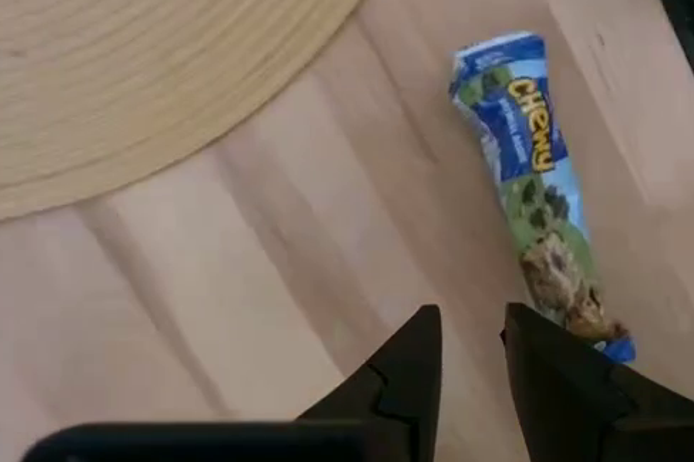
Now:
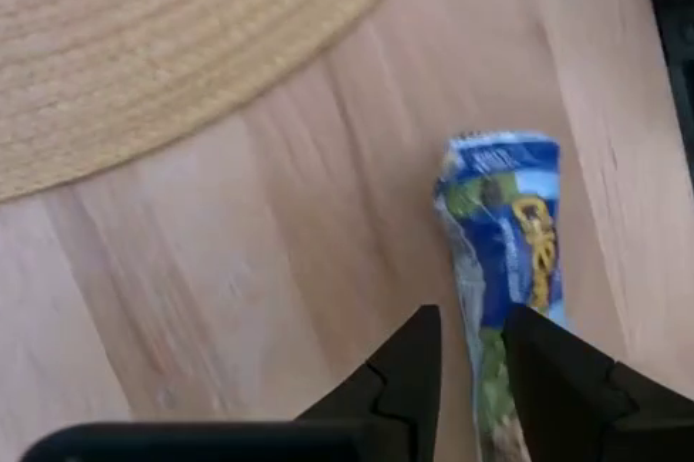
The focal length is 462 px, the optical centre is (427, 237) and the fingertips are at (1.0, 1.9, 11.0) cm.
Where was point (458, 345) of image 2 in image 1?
[492, 200]
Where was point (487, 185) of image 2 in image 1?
[486, 77]
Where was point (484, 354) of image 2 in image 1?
[508, 199]
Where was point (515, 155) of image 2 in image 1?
[508, 52]
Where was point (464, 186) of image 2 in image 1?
[470, 83]
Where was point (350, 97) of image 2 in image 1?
[382, 44]
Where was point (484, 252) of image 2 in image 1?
[494, 126]
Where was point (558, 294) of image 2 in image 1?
[561, 151]
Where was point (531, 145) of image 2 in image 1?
[519, 41]
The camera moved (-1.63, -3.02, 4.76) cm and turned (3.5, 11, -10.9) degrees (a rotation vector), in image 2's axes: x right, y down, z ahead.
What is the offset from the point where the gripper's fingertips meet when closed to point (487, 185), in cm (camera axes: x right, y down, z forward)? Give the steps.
In image 1: (486, 77)
Lens distortion: small
Without the rotation = (486, 77) rotated by (-3.5, -11, 10.9) degrees = (423, 115)
Shift in y = 115 - 185 = -70 px
Pixels from centre = 115 - 237 = -122 px
Depth = (focal length × move down - pixels from centre × move ahead) / shift = (462 × (-3.02) - (-122) × 4.76) / (-70) = (-1395.24 - (-580.72)) / (-70) = -814.52 / (-70) = 11.6 cm
Right of the camera = (x - centre x) × depth / focal length = (487 - 427) × 11.6 / 462 = 1.5 cm
Down from the camera = (y - centre y) × depth / focal length = (185 - 237) × 11.6 / 462 = -1.3 cm
From the fingertips = (right, down, depth) - fingertips = (1.5, -1.3, 11.6) - (1.0, 1.9, 11.0) = (0.5, -3.2, 0.6) cm
Between the fingers? no
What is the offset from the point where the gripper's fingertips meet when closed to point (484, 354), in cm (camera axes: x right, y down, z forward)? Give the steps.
In image 1: (508, 199)
Lens distortion: small
Without the rotation = (508, 199) rotated by (-3.5, -11, 10.9) degrees = (422, 235)
Shift in y = 235 - 354 = -119 px
Pixels from centre = 235 - 237 = -2 px
Depth = (focal length × move down - pixels from centre × move ahead) / shift = (462 × (-3.02) - (-2) × 4.76) / (-119) = (-1395.24 - (-9.52)) / (-119) = -1385.72 / (-119) = 11.6 cm
Right of the camera = (x - centre x) × depth / focal length = (484 - 427) × 11.6 / 462 = 1.4 cm
Down from the camera = (y - centre y) × depth / focal length = (354 - 237) × 11.6 / 462 = 2.9 cm
From the fingertips = (right, down, depth) - fingertips = (1.4, 2.9, 11.6) - (1.0, 1.9, 11.0) = (0.4, 1.0, 0.6) cm
Between the fingers? maybe
